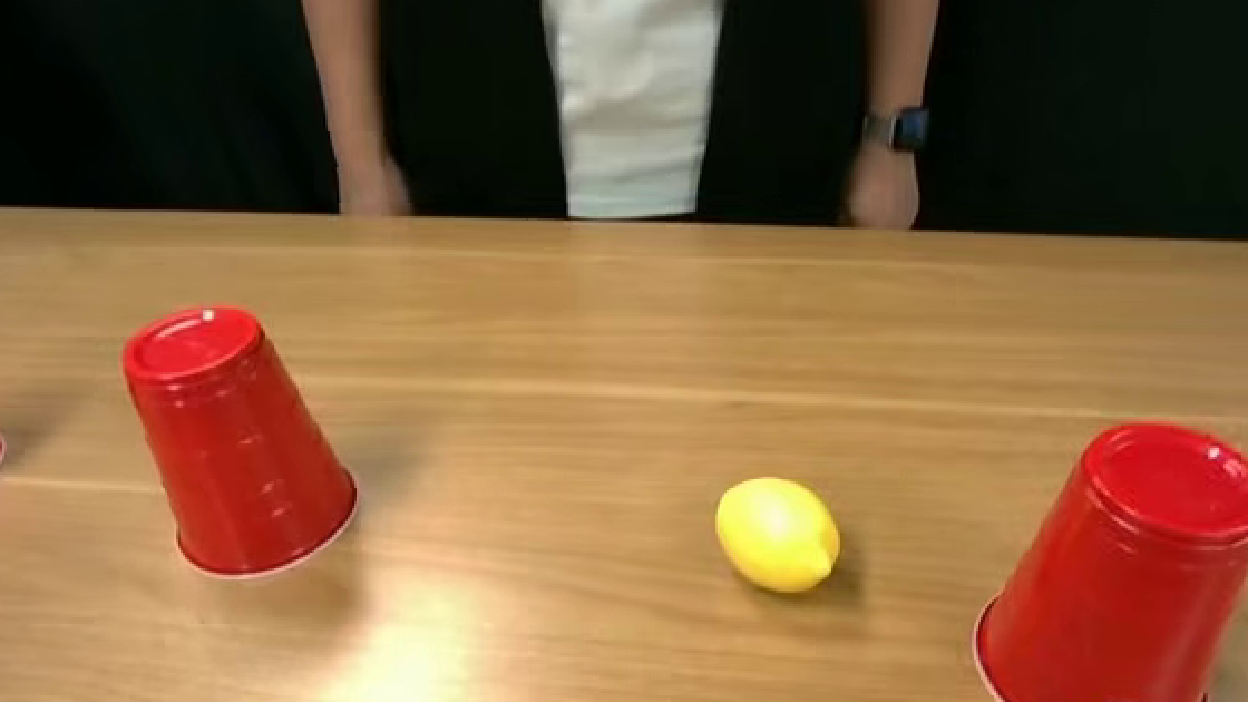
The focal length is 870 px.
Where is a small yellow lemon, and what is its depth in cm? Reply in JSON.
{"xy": [776, 531], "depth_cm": 39.5}
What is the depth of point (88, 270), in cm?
70.5
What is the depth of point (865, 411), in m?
0.526
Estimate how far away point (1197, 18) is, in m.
0.735
